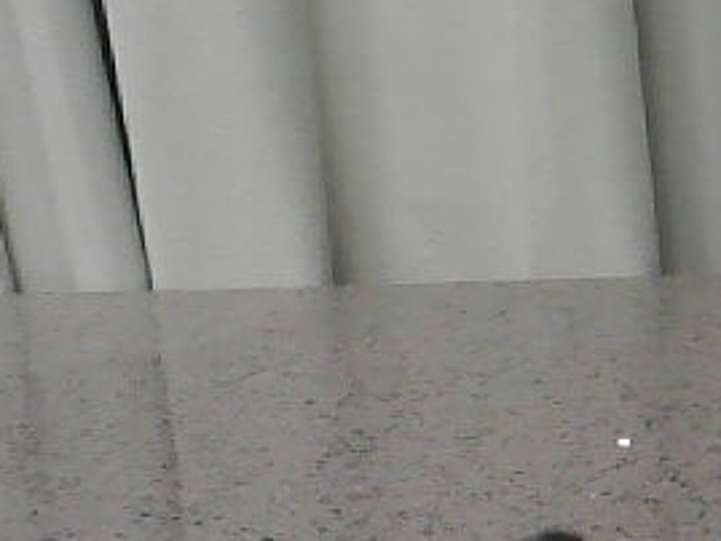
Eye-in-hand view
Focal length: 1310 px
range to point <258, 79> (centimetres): 65
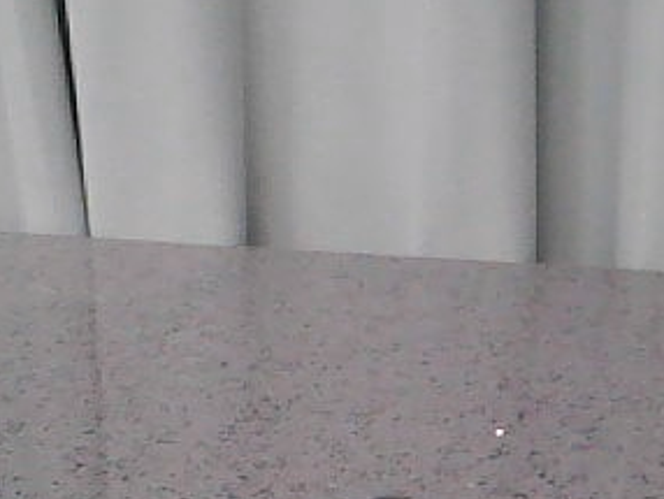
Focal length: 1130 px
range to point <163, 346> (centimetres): 52
